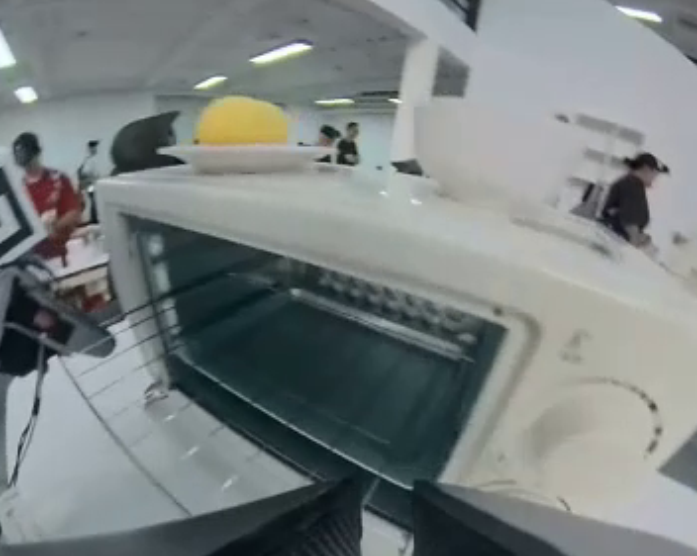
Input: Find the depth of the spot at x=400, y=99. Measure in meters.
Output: The camera is 3.056 m from the spot at x=400, y=99.
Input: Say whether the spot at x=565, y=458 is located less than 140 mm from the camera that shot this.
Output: yes
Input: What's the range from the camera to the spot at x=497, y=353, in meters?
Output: It's 0.097 m away.
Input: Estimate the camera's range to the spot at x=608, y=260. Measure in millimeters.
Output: 93 mm, roughly.
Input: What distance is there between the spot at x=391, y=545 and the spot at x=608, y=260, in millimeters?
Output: About 254 mm.
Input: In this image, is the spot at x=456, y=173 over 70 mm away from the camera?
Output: yes
